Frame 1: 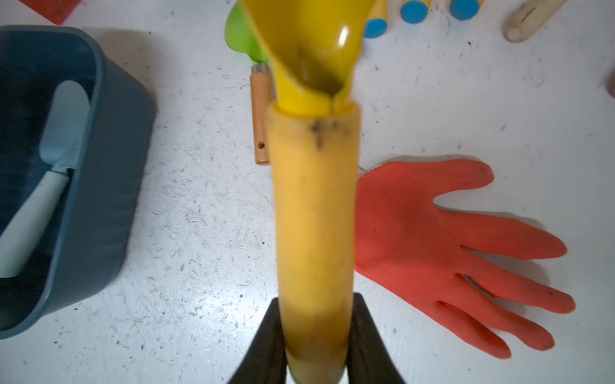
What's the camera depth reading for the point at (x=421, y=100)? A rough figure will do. 21 centimetres
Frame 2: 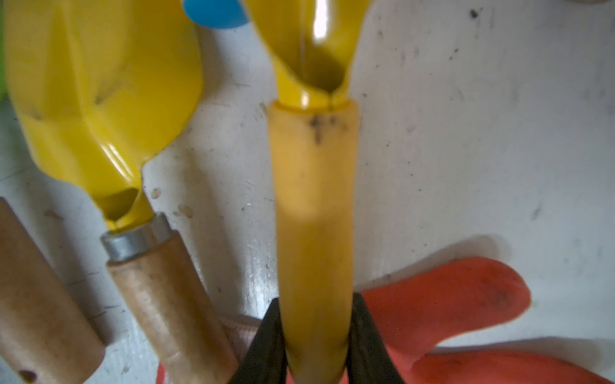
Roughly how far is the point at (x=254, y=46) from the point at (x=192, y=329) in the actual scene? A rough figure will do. 10 centimetres
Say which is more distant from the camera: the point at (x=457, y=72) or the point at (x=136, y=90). the point at (x=457, y=72)
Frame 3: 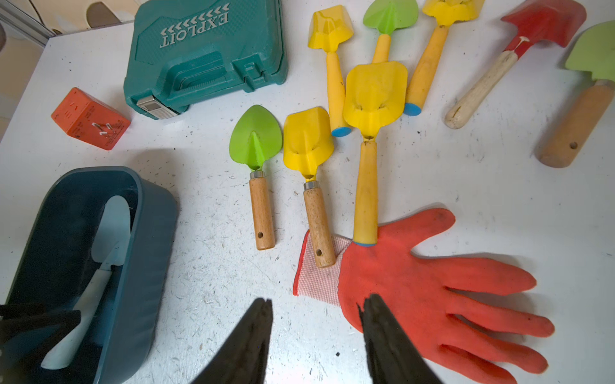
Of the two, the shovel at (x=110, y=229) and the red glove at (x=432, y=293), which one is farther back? the shovel
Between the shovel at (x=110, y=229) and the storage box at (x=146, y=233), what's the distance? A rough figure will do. 11 centimetres
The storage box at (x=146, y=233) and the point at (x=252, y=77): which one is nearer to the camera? the storage box at (x=146, y=233)
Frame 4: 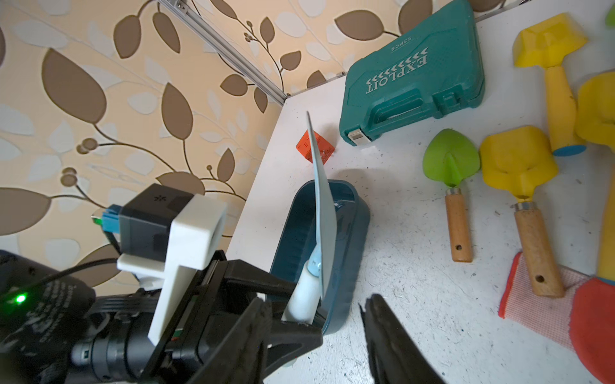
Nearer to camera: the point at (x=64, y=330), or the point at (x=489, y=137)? the point at (x=64, y=330)
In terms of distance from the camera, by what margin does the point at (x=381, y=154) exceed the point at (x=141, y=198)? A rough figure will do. 29 centimetres
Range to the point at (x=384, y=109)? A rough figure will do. 40 centimetres
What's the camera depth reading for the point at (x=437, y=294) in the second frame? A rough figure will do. 9 centimetres
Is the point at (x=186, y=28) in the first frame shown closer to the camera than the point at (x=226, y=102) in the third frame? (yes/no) yes
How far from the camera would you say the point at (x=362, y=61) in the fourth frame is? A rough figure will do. 47 centimetres
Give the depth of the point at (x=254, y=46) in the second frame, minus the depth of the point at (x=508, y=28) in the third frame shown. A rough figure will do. -18 centimetres
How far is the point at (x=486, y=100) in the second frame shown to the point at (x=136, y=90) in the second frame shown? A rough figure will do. 13 centimetres
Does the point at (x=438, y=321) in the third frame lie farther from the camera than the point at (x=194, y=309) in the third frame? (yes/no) no
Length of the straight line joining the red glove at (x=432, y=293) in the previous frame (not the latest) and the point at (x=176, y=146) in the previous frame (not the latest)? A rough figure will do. 38 centimetres
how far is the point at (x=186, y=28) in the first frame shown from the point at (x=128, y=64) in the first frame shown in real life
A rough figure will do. 8 centimetres
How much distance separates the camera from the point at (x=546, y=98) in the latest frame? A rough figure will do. 26 centimetres
